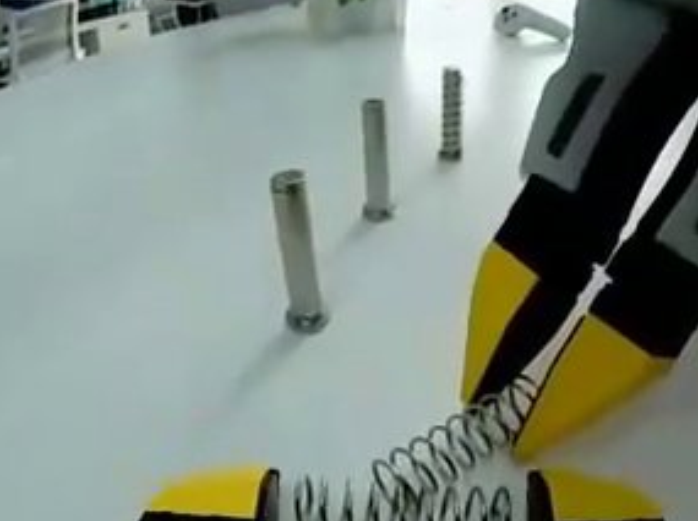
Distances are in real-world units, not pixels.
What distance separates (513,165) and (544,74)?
11.06 inches

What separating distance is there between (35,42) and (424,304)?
10.197 ft

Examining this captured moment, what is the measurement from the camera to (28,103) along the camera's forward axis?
0.67 meters

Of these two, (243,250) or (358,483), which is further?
(243,250)

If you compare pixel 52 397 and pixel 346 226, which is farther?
pixel 346 226

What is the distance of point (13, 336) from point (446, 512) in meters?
0.19

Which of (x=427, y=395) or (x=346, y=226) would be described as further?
(x=346, y=226)

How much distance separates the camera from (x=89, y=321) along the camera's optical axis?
0.20m

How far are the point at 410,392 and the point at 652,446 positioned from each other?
0.255 ft

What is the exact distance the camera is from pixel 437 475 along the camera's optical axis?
13.3 cm

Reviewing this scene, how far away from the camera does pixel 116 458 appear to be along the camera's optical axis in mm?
143

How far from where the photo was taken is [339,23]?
0.81m

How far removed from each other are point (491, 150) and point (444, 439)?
233 mm

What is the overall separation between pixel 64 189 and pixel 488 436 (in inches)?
13.01

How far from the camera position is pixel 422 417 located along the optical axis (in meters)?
0.15

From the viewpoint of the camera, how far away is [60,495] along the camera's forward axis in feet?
0.43

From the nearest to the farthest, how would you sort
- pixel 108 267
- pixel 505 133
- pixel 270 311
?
pixel 270 311, pixel 108 267, pixel 505 133

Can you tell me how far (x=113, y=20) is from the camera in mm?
2855

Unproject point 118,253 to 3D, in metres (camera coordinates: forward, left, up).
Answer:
(0.251, 0.119, 0.003)

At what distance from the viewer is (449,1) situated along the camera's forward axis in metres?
1.35

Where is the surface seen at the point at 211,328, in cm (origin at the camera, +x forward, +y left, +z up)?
(19.5, 5.3, -2.6)

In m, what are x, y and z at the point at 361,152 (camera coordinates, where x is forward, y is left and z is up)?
(0.339, -0.007, 0.071)

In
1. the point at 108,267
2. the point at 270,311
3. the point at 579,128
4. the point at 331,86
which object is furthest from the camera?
the point at 331,86
